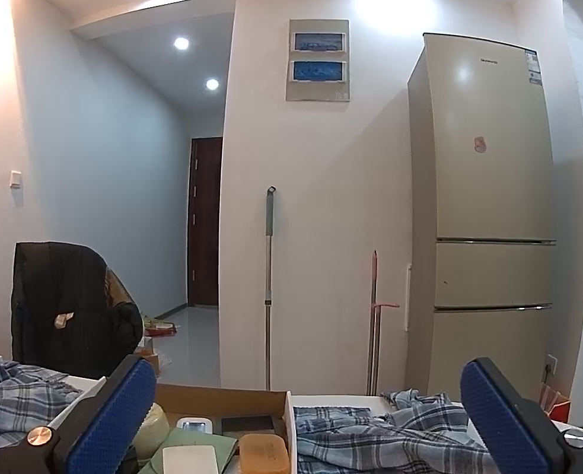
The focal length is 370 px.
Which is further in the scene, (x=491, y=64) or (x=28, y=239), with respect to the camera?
(x=28, y=239)

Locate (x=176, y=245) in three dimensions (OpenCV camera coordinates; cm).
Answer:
(-137.0, 9.8, 420.1)

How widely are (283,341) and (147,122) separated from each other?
2720mm

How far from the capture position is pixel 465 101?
1178 millimetres

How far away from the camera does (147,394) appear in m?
0.100

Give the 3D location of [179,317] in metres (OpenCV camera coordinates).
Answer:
(-1.249, 0.877, 3.851)

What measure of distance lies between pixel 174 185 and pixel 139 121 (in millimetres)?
1096

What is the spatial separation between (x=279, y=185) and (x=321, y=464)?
1.517 metres

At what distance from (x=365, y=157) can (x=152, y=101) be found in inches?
105.08

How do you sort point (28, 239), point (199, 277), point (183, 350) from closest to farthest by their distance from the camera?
point (28, 239), point (183, 350), point (199, 277)

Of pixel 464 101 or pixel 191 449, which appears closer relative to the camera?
pixel 191 449

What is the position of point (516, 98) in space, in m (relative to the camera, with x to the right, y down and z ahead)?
(0.863, -0.549, 1.148)

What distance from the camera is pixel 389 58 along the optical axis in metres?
1.695

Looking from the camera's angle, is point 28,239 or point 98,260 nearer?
point 98,260

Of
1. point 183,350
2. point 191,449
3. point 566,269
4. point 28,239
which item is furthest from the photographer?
point 183,350

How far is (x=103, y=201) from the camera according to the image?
2668mm

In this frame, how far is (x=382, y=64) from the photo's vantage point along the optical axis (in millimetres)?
1699

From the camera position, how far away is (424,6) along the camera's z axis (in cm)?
167.5

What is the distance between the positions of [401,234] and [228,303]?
2.962 feet

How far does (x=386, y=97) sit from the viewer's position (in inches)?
66.74

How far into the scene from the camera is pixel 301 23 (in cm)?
174.3

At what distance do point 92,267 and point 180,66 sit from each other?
2.299 m

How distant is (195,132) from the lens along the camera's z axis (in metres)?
4.492
